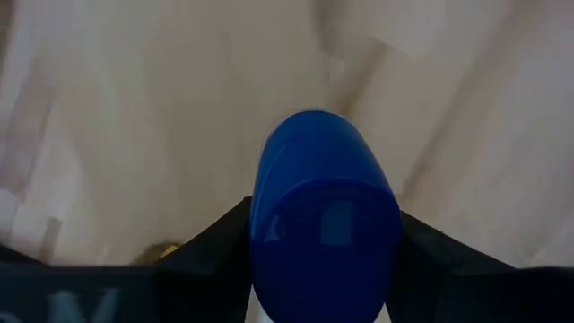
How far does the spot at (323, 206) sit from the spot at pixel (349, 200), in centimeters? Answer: They're about 0.7 centimetres apart.
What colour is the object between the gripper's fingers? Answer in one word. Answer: Blue
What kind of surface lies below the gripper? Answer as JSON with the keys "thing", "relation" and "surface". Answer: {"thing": "gripper", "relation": "above", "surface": "light wood-grain surface"}
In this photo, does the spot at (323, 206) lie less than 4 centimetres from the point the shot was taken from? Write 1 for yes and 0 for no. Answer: 0
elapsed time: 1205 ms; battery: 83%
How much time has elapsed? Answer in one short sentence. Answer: The elapsed time is 1205 ms.
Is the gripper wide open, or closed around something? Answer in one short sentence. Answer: The gripper appears to be closed around an object.
